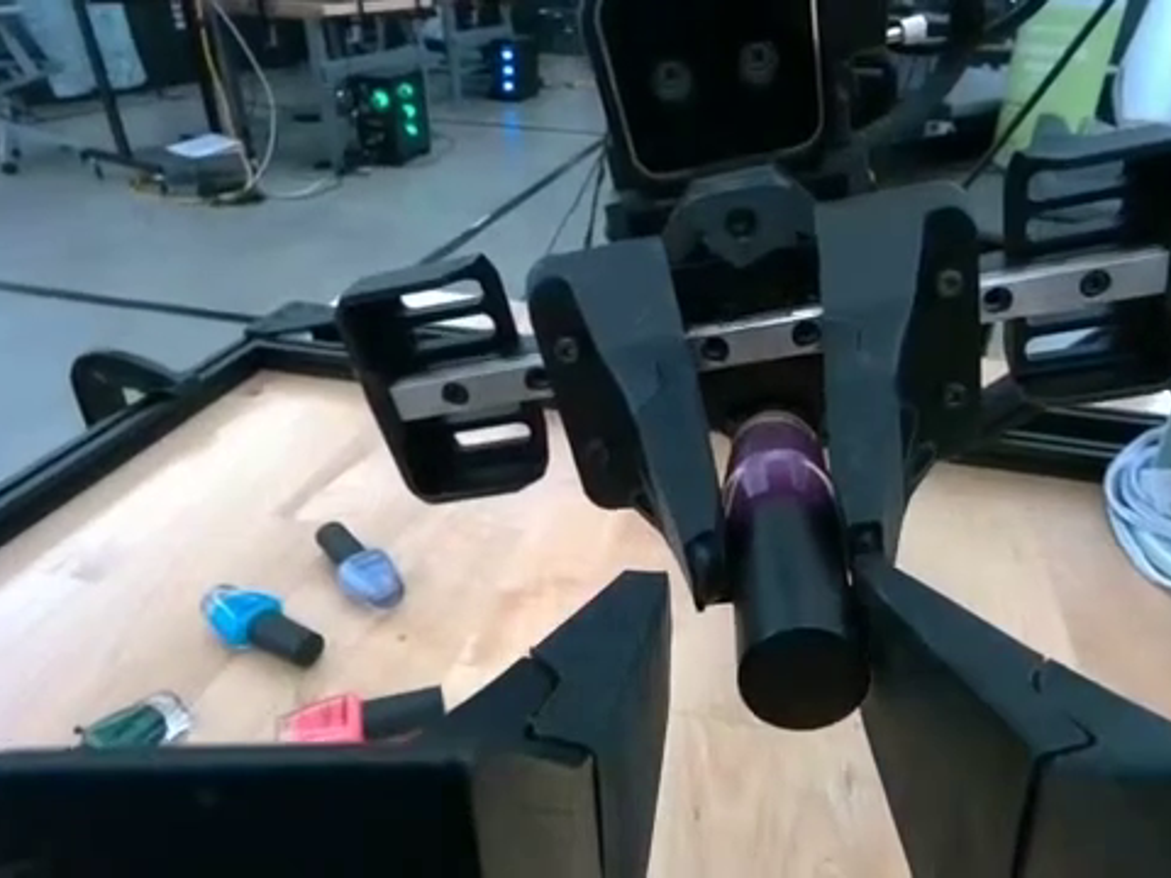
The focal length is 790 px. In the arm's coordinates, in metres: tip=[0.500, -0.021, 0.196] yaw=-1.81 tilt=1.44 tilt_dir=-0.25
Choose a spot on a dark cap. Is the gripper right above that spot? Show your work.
Dark cap: at (791, 623)
Going straight down, the gripper lands at: (755, 585)
Offset right in the picture ≈ 0.001 m
Offset up in the picture ≈ -0.018 m
Picture right, in the arm's axes = (cos(yaw), sin(yaw)) = (cos(-1.81), sin(-1.81)) = (-0.237, -0.972)
Picture up, in the arm's axes = (-sin(yaw), cos(yaw)) = (0.972, -0.237)
Move = offset right × picture right + offset up × picture up = 0.001 × (-0.237, -0.972) + (-0.018) × (0.972, -0.237) = (-0.018, 0.003) m
Target = tip + move = (0.500, -0.021) + (-0.018, 0.003) = (0.482, -0.018) m
Distance to move = √((-0.018)² + 0.003²) = 0.018 m
Lined up (within 0.02 m)? 0.018 < 0.02, so yes
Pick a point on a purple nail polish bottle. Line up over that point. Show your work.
Purple nail polish bottle: at (767, 469)
Going straight down, the gripper lands at: (755, 585)
Offset right in the picture ≈ 0.003 m
Offset up in the picture ≈ 0.019 m
Picture right, in the arm's axes = (cos(yaw), sin(yaw)) = (cos(-1.81), sin(-1.81)) = (-0.237, -0.972)
Picture up, in the arm's axes = (-sin(yaw), cos(yaw)) = (0.972, -0.237)
Move = offset right × picture right + offset up × picture up = 0.003 × (-0.237, -0.972) + 0.019 × (0.972, -0.237) = (0.018, -0.007) m
Target = tip + move = (0.500, -0.021) + (0.018, -0.007) = (0.518, -0.028) m
Distance to move = √(0.018² + (-0.007)²) = 0.019 m
Lined up already (within 0.02 m)? 0.019 < 0.02, so yes
